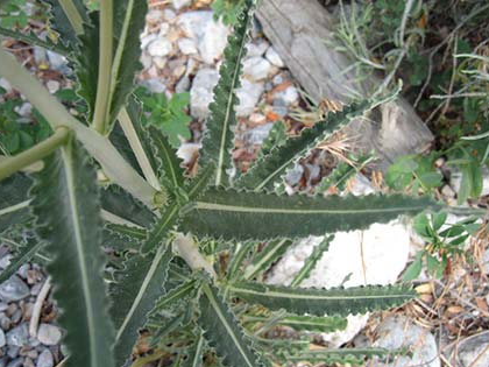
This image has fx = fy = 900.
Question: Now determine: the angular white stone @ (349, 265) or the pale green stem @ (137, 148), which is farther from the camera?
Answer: the angular white stone

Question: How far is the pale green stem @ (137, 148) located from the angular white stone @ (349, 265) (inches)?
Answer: 9.9in

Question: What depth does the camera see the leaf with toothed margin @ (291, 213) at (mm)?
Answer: 382mm

